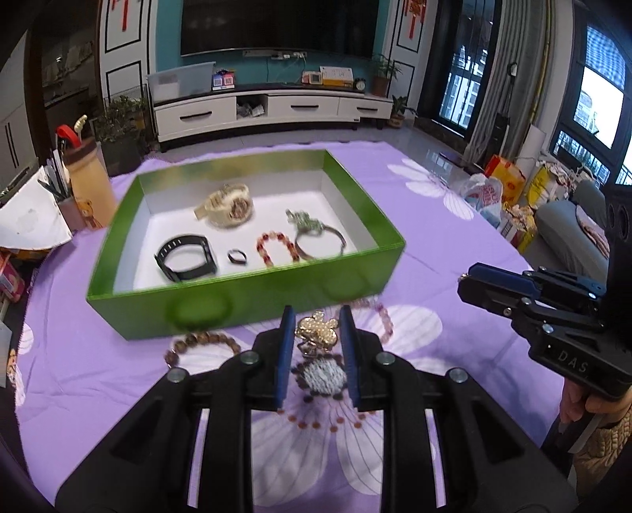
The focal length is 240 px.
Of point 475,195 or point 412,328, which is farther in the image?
point 475,195

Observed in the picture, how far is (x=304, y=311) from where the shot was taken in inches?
8.82

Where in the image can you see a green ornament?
(316, 237)

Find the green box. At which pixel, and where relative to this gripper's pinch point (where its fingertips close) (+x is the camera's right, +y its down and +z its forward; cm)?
(237,304), offset (-6.2, 0.8, 5.1)

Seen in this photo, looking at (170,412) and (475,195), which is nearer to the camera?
(170,412)

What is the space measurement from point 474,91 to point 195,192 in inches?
119.35

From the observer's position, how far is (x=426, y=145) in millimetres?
2096

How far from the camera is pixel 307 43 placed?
57.79 inches

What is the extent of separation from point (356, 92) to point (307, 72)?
0.464 metres

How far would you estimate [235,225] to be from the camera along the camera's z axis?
30.2 cm

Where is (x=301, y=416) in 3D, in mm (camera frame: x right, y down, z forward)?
(-11, 131, 158)

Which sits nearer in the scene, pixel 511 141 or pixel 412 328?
pixel 412 328

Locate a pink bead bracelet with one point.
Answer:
[381,316]

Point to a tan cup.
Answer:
[85,186]

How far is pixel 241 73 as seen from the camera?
152.6 centimetres

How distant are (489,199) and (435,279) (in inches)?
38.31

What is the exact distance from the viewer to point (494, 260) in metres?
0.312

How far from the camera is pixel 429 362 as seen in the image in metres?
0.197

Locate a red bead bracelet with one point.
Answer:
(277, 249)

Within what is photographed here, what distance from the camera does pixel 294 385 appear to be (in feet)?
0.579

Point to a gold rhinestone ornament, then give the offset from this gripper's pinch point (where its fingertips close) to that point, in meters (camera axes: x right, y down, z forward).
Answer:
(318, 336), offset (0.002, 0.011, -0.008)

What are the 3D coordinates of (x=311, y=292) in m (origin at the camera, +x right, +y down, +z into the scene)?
(-0.003, 0.036, 0.203)

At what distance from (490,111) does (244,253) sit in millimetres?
2466
